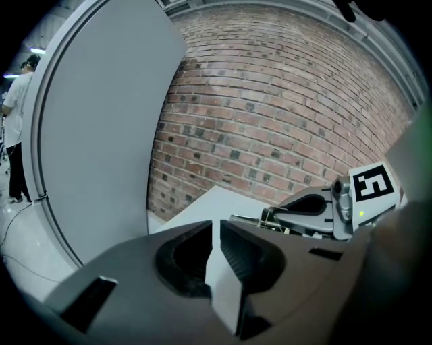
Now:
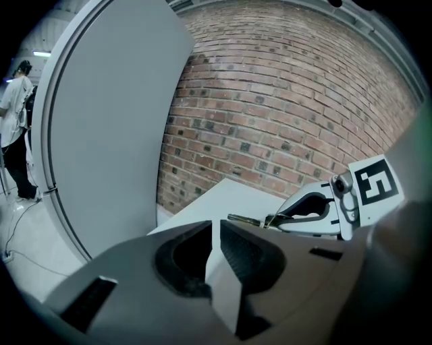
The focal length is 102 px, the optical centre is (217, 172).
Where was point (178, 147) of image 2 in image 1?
[168, 153]
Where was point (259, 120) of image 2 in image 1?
[249, 127]
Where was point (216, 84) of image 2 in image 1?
[207, 90]
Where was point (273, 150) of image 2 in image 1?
[263, 158]
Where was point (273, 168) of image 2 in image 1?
[262, 176]
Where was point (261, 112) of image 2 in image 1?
[251, 119]
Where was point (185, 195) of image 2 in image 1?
[176, 202]
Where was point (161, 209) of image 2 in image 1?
[152, 216]
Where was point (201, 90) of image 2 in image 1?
[192, 96]
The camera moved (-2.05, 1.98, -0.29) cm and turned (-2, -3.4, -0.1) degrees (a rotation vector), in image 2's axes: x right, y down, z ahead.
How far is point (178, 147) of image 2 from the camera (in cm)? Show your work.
Same point in image 1: (168, 153)
Lens distortion: small
Without the rotation = (168, 153) rotated by (2, 3.4, 0.1) degrees = (175, 150)
Parallax in x = 175 - 178 = -3 px, too small to triangulate
Depth ≈ 56.7 cm
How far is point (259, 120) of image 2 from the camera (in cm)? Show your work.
Same point in image 1: (249, 127)
Lens distortion: too large to triangulate
Depth ≈ 41.0 cm
